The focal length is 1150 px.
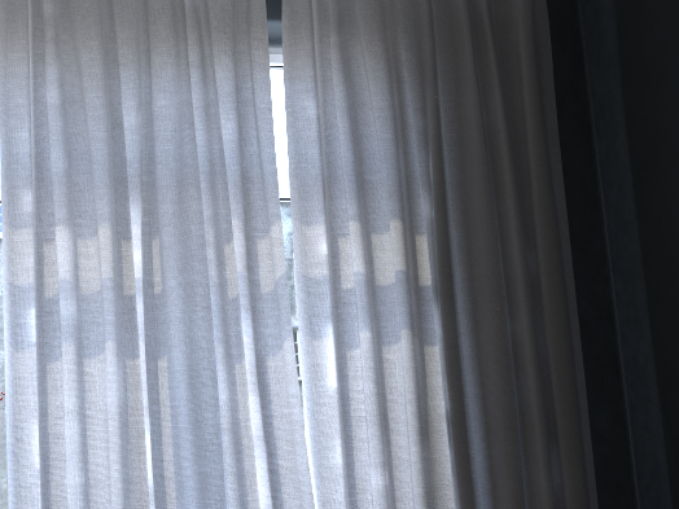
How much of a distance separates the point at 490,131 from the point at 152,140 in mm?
1128

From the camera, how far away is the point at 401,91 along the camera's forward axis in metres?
3.73

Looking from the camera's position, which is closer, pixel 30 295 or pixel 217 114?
pixel 30 295

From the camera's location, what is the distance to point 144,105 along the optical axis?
11.3 ft

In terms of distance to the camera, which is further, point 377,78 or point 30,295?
point 377,78

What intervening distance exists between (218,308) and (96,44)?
899 mm

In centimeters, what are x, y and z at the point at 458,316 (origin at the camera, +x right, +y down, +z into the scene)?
(37, 19, 364)

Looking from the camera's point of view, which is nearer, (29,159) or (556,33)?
(29,159)

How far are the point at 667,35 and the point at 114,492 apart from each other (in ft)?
7.29

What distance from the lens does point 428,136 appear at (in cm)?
377

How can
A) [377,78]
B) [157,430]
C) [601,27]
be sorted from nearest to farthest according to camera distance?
[157,430] < [377,78] < [601,27]

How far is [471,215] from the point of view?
376 centimetres

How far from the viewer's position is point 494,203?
375 centimetres

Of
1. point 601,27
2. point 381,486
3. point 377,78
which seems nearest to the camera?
point 381,486

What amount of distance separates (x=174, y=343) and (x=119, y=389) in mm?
213

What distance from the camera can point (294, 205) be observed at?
3599 millimetres

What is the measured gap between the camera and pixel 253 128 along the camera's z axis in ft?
11.6

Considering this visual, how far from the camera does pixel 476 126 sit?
379cm

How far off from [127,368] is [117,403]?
0.11 meters

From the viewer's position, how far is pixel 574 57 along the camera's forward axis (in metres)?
4.21

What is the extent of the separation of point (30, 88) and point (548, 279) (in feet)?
5.69

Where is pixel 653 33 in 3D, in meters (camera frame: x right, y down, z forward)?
(1.00, -0.71, 3.83)

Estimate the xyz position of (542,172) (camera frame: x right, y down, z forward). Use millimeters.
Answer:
(654, -265, 3831)
